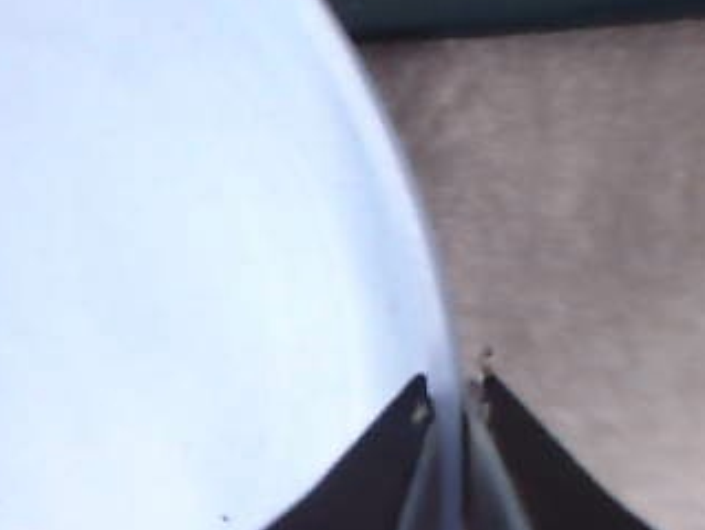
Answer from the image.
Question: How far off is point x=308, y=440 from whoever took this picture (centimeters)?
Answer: I'd estimate 16.1 cm.

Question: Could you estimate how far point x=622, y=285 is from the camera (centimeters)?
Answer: That's 24.0 cm.

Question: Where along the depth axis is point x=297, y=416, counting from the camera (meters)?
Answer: Close to 0.162 m.

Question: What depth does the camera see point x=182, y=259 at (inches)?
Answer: It's roughly 6.6 in from the lens.

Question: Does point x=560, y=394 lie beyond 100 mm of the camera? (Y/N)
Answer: Y

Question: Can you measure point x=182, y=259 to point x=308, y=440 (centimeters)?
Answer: Just about 3.6 cm.

